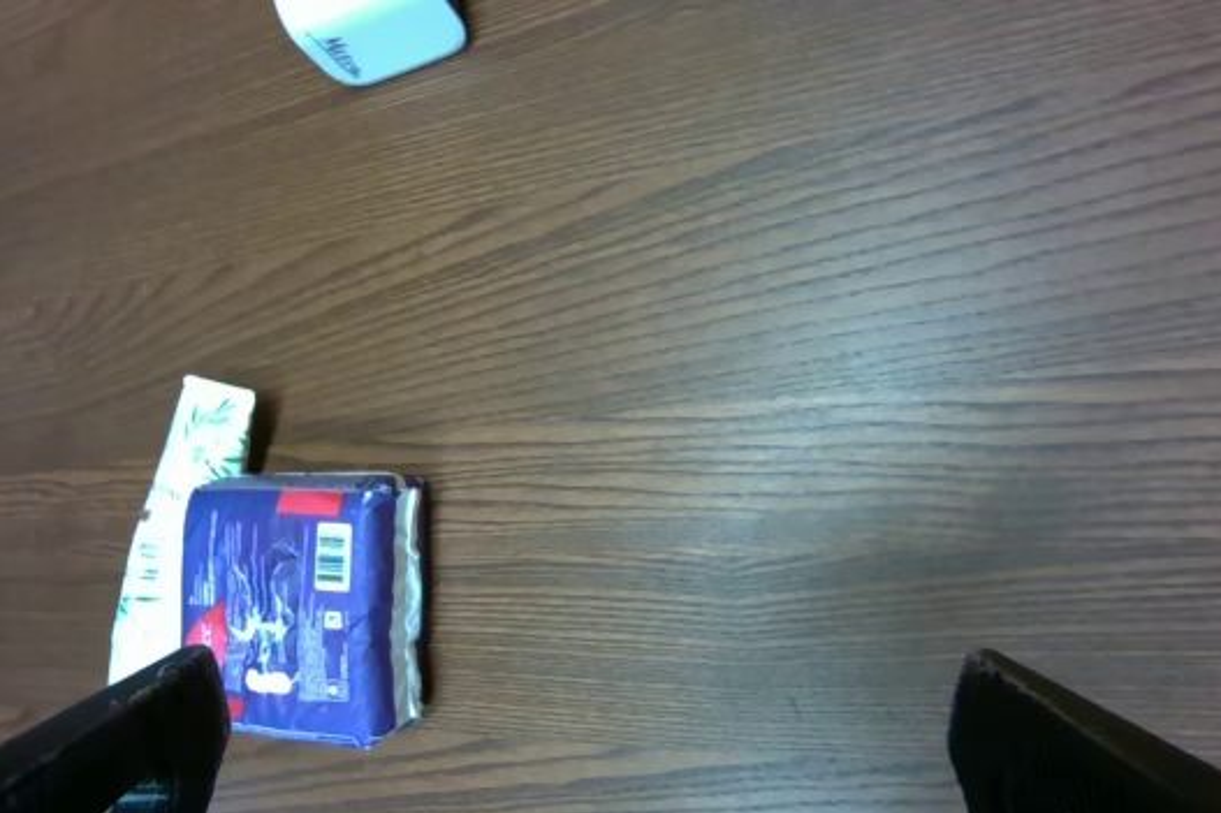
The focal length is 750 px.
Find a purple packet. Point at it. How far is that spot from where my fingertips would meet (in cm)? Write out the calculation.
Where the fingertips would meet: at (582, 690), depth: about 9.5 cm
Purple packet: at (300, 540), depth: about 37.7 cm
Ahead = object depth - fingertip depth = 37.7 - 9.5 = 28.2 cm
Right of the fingertips: about -14.2 cm
Down from the fingertips: about 2.9 cm
Total distance = sqrt(ahead^2 + right^2 + down^2) = sqrt(28.2^2 + (-14.2)^2 + 2.9^2) = 31.7 cm
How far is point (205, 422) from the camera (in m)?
0.447
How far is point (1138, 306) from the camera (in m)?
0.307
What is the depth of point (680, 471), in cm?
36.9
